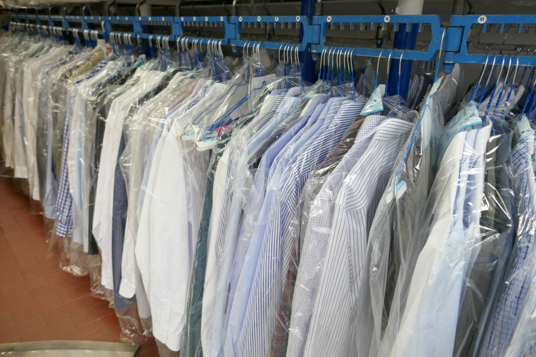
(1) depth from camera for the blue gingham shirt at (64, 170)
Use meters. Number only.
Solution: 1.80
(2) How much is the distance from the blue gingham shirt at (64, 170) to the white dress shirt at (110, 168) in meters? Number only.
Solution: 0.39
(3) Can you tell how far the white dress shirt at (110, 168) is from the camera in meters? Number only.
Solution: 1.54
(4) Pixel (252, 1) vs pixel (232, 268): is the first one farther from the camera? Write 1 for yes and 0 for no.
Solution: 1
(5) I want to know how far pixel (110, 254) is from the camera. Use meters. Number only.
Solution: 1.62
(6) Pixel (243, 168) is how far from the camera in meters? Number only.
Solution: 1.10
